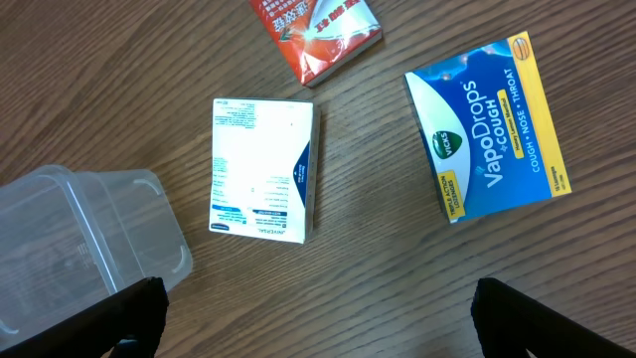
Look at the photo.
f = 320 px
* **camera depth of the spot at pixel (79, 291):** 354 millimeters.
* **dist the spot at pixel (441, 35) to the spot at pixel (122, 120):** 299 millimeters.
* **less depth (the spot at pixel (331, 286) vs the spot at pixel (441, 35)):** The spot at pixel (441, 35).
